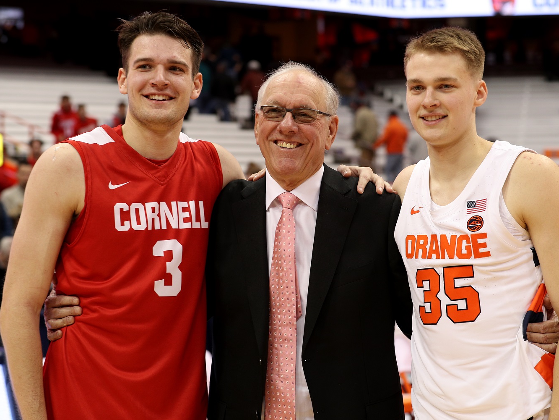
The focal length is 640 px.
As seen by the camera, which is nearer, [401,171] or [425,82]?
[425,82]

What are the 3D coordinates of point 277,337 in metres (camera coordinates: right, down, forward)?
(-0.01, 0.50, 2.50)

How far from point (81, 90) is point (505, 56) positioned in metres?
15.8

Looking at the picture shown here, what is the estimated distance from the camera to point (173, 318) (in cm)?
254

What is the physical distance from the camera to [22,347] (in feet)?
7.94

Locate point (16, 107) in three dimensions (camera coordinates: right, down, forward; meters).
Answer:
(-5.74, -2.24, 14.14)

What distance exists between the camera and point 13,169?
10110 millimetres

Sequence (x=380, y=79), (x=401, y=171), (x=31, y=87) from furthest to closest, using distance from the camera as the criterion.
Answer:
1. (x=380, y=79)
2. (x=31, y=87)
3. (x=401, y=171)

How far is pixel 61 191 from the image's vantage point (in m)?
2.42

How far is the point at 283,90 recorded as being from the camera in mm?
2606

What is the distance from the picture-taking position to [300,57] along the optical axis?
22.5 m

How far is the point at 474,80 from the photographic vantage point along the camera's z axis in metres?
2.38

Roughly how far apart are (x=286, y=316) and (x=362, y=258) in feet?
1.25

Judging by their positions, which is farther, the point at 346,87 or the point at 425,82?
the point at 346,87

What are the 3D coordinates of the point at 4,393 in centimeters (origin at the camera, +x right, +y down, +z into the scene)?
(-101, 67, 238)

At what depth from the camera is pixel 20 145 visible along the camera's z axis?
473 inches

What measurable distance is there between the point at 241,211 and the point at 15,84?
14.6 meters

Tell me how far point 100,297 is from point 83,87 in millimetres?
14573

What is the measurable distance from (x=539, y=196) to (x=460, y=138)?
0.38 metres

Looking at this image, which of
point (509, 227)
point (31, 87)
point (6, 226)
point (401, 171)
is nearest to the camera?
point (509, 227)

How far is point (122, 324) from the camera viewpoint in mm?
2467

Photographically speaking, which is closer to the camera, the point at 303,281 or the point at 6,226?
the point at 303,281

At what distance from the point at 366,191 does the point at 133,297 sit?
104cm
